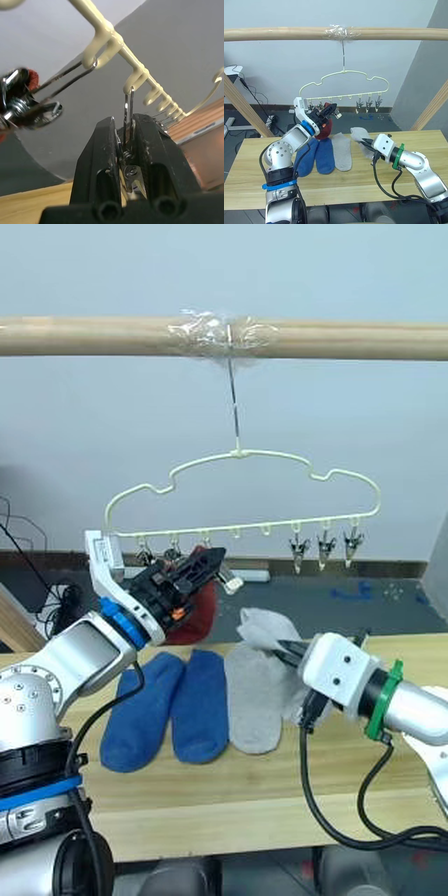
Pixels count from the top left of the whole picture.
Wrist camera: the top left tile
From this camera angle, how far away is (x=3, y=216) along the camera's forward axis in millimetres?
260

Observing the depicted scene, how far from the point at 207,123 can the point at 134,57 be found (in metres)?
0.385

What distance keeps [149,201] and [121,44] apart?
0.069 meters

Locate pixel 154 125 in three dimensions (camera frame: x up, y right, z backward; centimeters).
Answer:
(-0.6, 1.9, -8.3)

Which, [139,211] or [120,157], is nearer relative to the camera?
[139,211]

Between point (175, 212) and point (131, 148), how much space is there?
0.146ft

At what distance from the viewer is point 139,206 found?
5.1 cm

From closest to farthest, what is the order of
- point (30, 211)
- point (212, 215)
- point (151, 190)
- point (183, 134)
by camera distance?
point (212, 215), point (151, 190), point (30, 211), point (183, 134)

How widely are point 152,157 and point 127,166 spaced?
0.027 meters

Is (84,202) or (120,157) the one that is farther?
(120,157)

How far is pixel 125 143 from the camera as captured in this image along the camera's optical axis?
93 mm

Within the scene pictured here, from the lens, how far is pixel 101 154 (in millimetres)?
70

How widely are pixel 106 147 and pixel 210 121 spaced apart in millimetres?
431

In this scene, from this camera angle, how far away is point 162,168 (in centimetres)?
6.4

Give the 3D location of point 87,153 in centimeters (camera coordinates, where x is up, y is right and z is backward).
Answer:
(-1.6, -1.0, -7.4)

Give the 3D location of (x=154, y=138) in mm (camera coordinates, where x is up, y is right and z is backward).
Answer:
(-10, 17, -74)

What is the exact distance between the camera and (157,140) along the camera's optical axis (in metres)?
0.073

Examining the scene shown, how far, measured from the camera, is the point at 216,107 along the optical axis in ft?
1.438

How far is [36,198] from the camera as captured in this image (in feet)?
1.014

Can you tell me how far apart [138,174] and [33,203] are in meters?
0.284

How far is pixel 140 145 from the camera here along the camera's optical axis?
0.250 feet

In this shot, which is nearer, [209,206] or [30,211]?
[209,206]

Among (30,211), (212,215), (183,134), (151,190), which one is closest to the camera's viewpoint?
(212,215)
